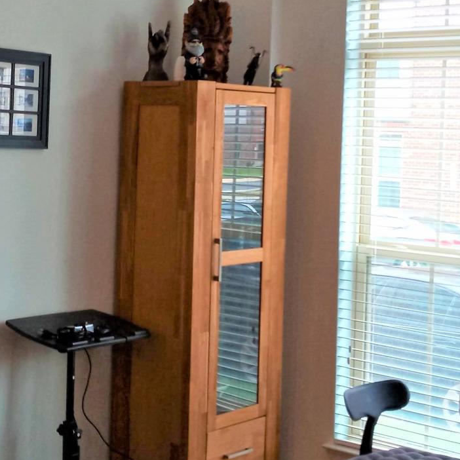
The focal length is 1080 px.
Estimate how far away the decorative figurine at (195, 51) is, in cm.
465.2
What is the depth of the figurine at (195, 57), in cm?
465.2
